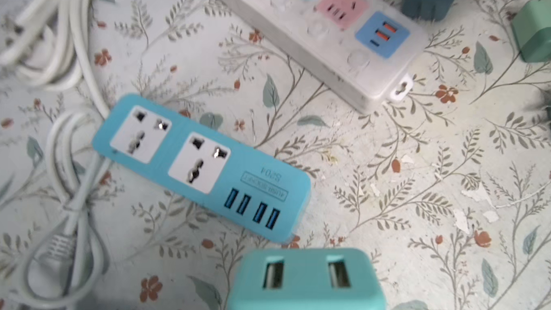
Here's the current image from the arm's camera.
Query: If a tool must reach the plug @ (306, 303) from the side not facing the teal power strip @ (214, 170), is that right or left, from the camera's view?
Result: right
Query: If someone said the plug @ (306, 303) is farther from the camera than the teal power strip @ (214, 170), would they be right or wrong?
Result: wrong
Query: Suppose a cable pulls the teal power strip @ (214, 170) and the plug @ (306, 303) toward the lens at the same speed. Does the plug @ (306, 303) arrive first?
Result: yes
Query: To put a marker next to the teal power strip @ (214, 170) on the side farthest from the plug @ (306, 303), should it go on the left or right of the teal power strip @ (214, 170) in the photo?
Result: left
